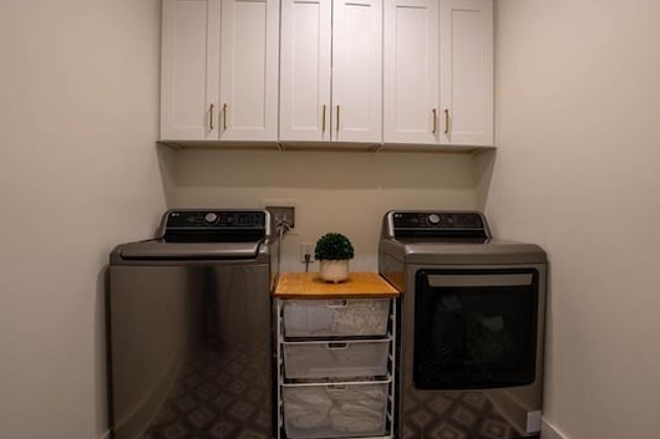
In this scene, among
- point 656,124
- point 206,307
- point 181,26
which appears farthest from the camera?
point 181,26

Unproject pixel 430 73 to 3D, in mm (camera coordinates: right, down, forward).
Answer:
(560, -813, 1762)

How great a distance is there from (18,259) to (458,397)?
1.66m

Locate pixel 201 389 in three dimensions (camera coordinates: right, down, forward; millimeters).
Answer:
(-523, 693, 1306)

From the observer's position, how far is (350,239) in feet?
6.68

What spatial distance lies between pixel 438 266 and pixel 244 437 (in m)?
1.08

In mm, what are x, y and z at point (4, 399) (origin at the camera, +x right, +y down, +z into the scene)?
(-889, 493, 886)

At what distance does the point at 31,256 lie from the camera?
949 millimetres

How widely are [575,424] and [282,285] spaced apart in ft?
4.36

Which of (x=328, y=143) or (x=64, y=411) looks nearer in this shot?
(x=64, y=411)

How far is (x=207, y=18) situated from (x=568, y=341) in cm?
229

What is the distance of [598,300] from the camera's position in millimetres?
1134

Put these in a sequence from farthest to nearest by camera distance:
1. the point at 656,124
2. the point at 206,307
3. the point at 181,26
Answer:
the point at 181,26
the point at 206,307
the point at 656,124

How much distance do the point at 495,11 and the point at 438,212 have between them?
1.18 m

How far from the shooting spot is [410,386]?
138 cm

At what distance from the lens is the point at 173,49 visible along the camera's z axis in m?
1.69

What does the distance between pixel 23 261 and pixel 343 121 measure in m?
1.42

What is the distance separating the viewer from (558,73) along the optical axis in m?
1.32

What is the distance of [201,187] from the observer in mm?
1994

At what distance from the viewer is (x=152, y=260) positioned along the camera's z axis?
1.27 m

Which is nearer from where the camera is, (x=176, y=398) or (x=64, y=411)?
(x=64, y=411)

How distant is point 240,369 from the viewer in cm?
131
